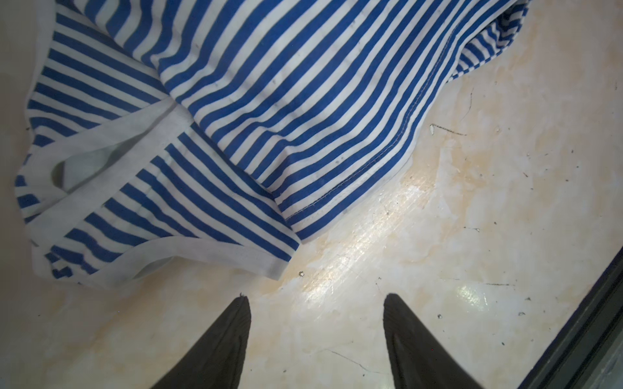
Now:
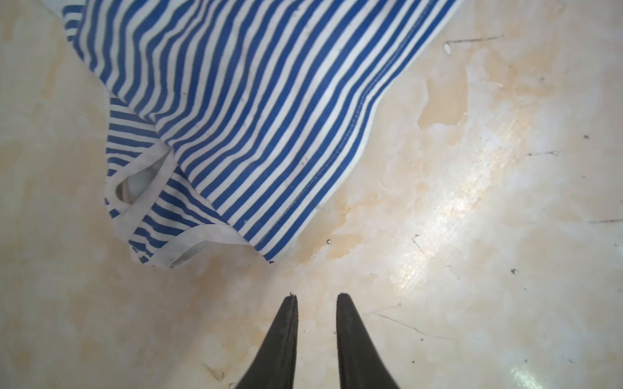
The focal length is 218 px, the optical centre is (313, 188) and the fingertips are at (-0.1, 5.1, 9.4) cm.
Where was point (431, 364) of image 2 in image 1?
out of view
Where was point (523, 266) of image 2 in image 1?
[445, 313]
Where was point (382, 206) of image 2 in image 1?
[357, 247]
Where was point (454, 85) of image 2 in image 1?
[430, 159]
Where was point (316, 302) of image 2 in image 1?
[273, 336]
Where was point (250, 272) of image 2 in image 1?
[200, 298]
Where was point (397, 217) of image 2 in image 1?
[367, 259]
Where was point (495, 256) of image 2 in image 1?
[430, 302]
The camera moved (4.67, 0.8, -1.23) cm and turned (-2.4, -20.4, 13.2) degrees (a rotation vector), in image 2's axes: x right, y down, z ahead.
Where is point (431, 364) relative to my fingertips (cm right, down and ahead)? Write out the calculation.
Match in image 1: out of view, so can't triangulate
Estimated depth ~ 15.8 cm
Right of the camera ~ 8.6 cm
Down from the camera ~ 12.0 cm
From the fingertips = (right, down, depth) - fingertips = (8.6, 12.0, 15.8) - (-0.1, 5.1, 9.4) = (8.7, 6.9, 6.4) cm
Between the fingers? no
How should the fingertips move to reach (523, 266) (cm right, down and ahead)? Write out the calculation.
Match in image 1: (445, 313)
Lens distortion: small
Without the rotation = (445, 313) rotated by (2.4, 20.4, -13.2) degrees = (621, 292)
Parallax in x = 621 - 523 = 98 px
Pixels from centre = 621 - 313 = 308 px
Depth = (focal length * move right - pixels from centre * move ahead) / parallax = (218 * 4.67 - 308 * (-1.23)) / 98 = (1018.06 - (-378.84)) / 98 = 1396.9 / 98 = 14.3 cm
Right of the camera ~ 13.8 cm
Down from the camera ~ 4.9 cm
From the fingertips = (right, down, depth) - fingertips = (13.8, 4.9, 14.3) - (-0.1, 5.1, 9.4) = (13.9, -0.2, 4.9) cm
Between the fingers? no
